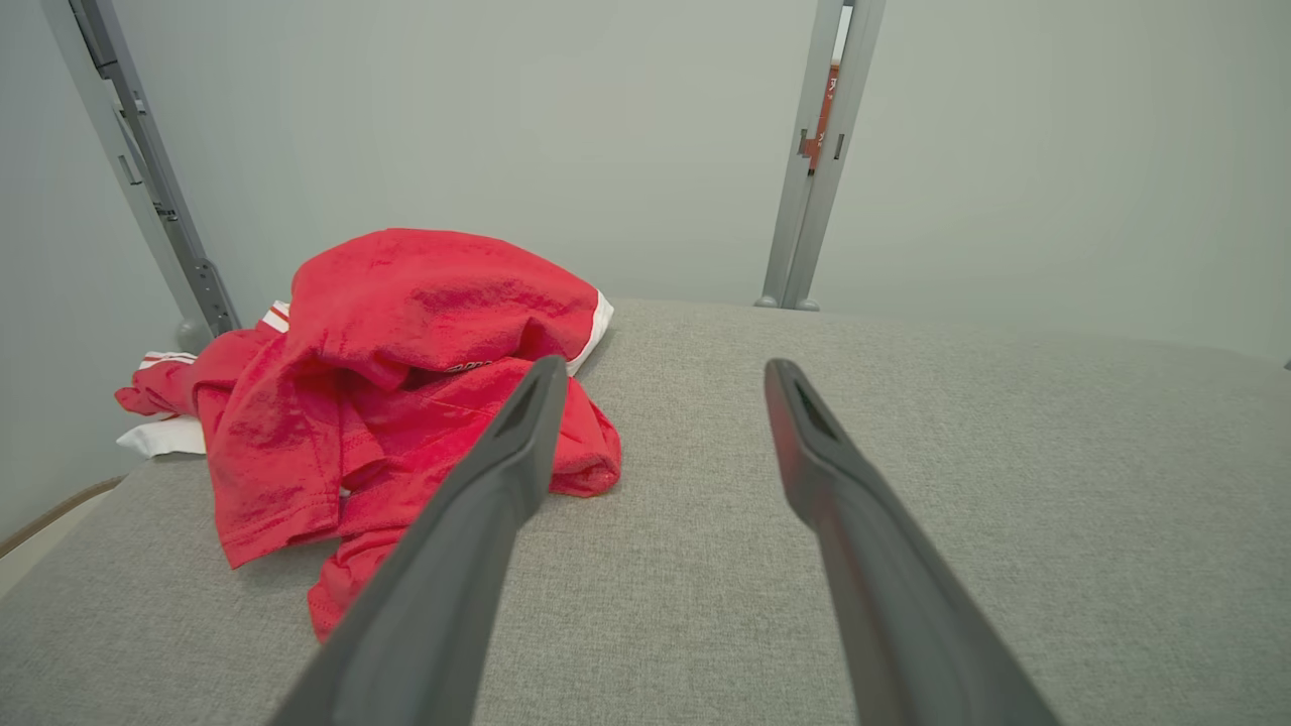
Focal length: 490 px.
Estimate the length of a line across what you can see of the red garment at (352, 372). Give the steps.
True span ≈ 23.4 cm
Edge pixels: (215, 519), (480, 237)
Span in pixels = √((480 - 215)² + (519 - 237)²) = 387 px
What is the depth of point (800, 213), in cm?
73.1
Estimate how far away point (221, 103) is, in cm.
69.2
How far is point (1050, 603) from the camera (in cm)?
24.4
